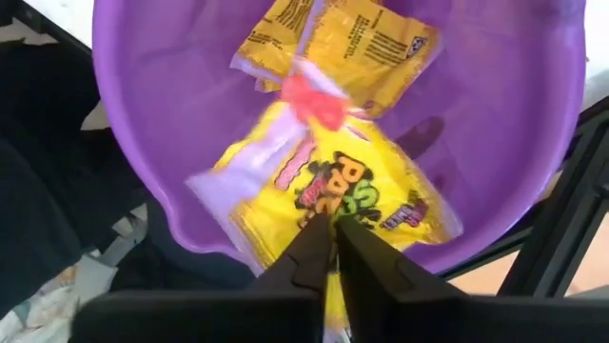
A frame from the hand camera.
Where along the depth axis is the point at [370, 206], counting from the camera, in millimeters? Use a full sentence. The point at [370, 206] sits 106 millimeters from the camera.
Need depth of the yellow packet near [332, 194] from the camera. In millimeters, please. Use a full sentence. The distance between the camera and the yellow packet near [332, 194] comes out to 105 millimeters.
Estimate depth: the point at [582, 86]. In millimeters, please. Use a full sentence. Relative to the camera, the point at [582, 86] sits at a depth of 83 millimeters.
I'm wondering how far the point at [582, 86] is from the yellow packet near [332, 194]. In millimeters, please. Use a full sentence. The straight-line distance between the yellow packet near [332, 194] and the point at [582, 86] is 76 millimeters.
